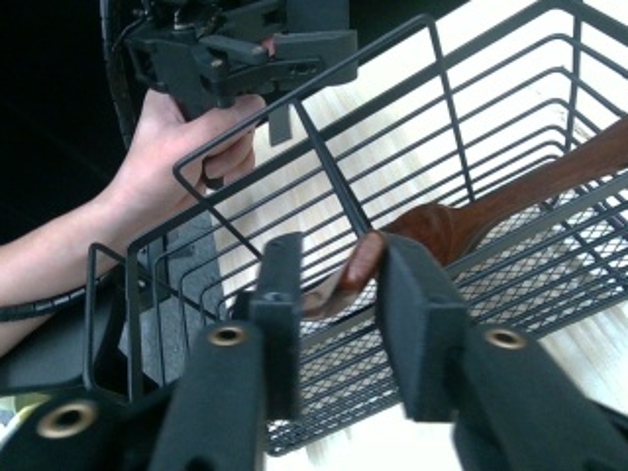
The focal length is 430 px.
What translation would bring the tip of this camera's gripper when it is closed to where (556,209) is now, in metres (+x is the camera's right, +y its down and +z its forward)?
(0.061, -0.014, 0.005)

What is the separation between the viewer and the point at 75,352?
0.982 feet

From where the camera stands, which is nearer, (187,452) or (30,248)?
(187,452)

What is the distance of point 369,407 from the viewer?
0.680 ft

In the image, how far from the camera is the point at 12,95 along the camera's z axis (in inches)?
36.06

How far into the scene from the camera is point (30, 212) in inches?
39.84

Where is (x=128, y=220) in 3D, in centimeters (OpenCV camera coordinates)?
(-12.1, -1.0, 27.4)

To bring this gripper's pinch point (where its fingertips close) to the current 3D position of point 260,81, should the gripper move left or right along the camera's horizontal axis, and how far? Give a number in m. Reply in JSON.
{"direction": "left", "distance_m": 0.031}

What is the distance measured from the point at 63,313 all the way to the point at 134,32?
21.9 cm

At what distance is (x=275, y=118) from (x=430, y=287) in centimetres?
33.5

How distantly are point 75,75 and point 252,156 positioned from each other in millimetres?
858

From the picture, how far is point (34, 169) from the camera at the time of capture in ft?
3.32

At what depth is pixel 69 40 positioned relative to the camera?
2.845 feet

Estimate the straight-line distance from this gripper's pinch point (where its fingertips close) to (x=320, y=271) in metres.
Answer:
0.17

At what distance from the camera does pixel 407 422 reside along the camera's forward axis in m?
0.23

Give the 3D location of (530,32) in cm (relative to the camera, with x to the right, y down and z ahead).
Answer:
(16.2, -15.2, 32.3)

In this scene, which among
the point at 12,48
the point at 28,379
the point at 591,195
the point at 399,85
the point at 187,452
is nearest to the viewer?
the point at 187,452

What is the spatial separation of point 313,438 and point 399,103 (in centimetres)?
25.5

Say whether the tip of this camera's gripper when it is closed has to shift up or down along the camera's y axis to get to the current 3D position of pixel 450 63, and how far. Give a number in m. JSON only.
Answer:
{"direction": "up", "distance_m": 0.072}

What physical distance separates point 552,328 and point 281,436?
5.44 inches

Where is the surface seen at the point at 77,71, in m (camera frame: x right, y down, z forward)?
(-0.528, -0.366, 0.927)

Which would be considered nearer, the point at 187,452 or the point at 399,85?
the point at 187,452

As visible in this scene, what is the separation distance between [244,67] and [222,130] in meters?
0.05

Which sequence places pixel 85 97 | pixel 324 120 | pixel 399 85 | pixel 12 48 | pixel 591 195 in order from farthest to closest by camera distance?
pixel 85 97 → pixel 12 48 → pixel 324 120 → pixel 399 85 → pixel 591 195

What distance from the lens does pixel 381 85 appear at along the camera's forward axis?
0.36 metres

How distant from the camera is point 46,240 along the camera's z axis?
286mm

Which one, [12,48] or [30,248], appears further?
[12,48]
